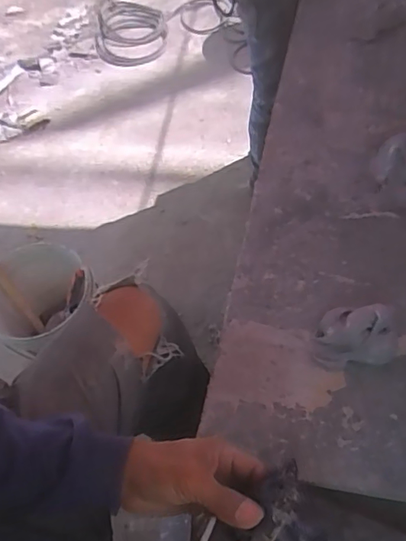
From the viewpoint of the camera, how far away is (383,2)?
38.63 inches

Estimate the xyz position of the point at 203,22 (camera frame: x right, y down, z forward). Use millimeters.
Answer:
(29, -1088, 2396)

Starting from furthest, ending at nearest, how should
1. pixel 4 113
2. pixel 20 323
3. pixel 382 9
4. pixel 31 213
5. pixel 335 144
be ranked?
pixel 4 113
pixel 31 213
pixel 20 323
pixel 382 9
pixel 335 144

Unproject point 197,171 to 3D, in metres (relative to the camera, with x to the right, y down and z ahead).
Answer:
(-0.008, -0.359, 1.930)

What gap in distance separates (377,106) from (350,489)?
645 mm

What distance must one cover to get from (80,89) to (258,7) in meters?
1.360

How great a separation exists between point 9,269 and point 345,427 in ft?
3.860

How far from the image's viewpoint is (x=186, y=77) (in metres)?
2.258

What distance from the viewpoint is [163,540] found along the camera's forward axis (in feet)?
3.912

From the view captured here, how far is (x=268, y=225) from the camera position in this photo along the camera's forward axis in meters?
0.742

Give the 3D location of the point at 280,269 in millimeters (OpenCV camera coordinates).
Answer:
(117, 1, 702)

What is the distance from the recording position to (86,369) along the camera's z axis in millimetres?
553

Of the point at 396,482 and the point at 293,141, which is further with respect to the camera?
the point at 293,141

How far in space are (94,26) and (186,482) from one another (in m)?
2.472

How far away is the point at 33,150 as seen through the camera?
2117 mm

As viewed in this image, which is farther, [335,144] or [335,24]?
[335,24]

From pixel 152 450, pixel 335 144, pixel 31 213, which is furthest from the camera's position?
pixel 31 213

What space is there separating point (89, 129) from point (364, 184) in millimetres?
1591

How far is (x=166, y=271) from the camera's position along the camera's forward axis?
1.691 m

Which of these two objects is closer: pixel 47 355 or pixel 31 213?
pixel 47 355

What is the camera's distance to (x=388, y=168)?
2.463ft

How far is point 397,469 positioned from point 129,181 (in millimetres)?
1611

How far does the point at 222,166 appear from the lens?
1.919 meters
